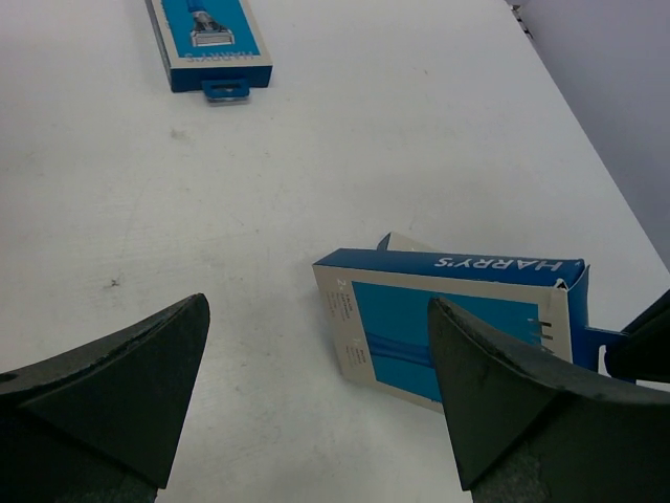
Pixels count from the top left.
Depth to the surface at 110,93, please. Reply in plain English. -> Measured from the camera, the surface at 110,93 is 425mm away.
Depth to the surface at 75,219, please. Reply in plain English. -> Measured from the camera, the surface at 75,219 is 365mm away.
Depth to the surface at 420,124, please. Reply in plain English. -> Measured from the camera, the surface at 420,124 is 547mm away.
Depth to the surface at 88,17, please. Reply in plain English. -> Measured from the camera, the surface at 88,17 is 455mm away.
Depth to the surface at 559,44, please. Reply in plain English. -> Measured from the camera, the surface at 559,44 is 730mm away.
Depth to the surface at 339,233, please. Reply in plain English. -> Measured from the camera, the surface at 339,233 is 443mm away.
